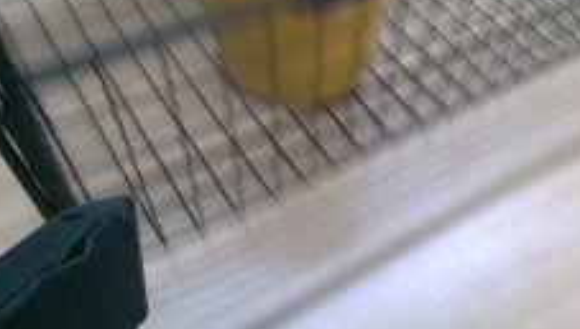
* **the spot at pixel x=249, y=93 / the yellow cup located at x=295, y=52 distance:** 3 centimetres
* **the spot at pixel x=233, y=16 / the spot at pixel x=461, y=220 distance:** 11 centimetres
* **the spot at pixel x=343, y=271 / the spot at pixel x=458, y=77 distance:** 10 centimetres
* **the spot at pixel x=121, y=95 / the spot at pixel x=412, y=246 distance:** 12 centimetres
